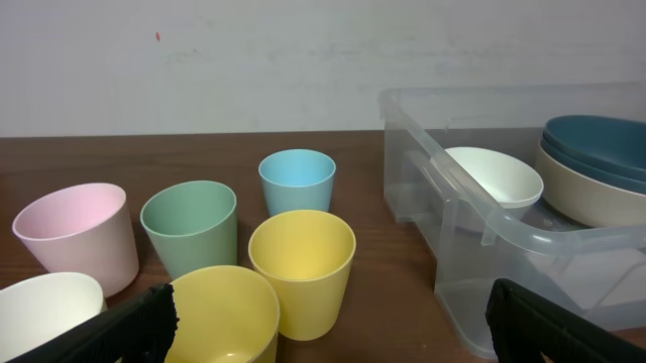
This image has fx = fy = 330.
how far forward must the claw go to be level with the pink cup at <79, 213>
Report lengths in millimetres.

about 187 mm

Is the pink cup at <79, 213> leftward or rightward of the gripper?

left

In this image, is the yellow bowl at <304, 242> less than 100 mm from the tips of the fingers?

nope

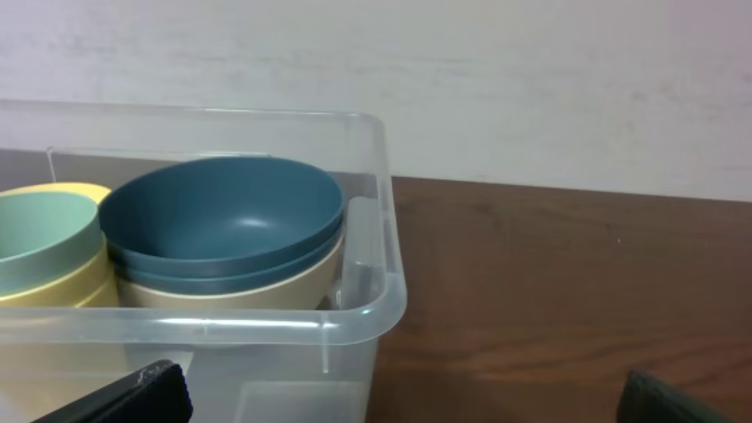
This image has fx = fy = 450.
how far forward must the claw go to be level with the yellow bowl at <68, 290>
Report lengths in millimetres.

about 117 mm

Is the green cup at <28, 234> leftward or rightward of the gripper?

left

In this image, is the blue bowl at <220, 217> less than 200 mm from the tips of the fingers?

nope

